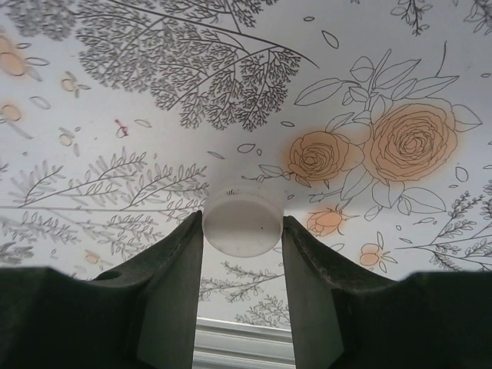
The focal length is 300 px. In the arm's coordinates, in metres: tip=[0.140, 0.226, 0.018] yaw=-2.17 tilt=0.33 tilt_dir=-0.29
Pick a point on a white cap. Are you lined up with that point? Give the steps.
White cap: at (243, 221)
Spot straight below the gripper: (243, 222)
Error right in the picture: about 0.001 m
Error up in the picture: about 0.006 m
Picture right, in the arm's axes = (cos(yaw), sin(yaw)) = (cos(-2.17), sin(-2.17)) = (-0.564, -0.826)
Picture up, in the arm's axes = (-sin(yaw), cos(yaw)) = (0.826, -0.564)
Move = error right * picture right + error up * picture up = 0.001 * (-0.564, -0.826) + 0.006 * (0.826, -0.564) = (0.004, -0.004) m
New position = tip + move = (0.140, 0.226) + (0.004, -0.004) = (0.144, 0.222) m
Distance to move = sqrt(0.004^2 + (-0.004)^2) = 0.006 m
Lined up (within 0.02 m)? 0.006 < 0.02, so yes
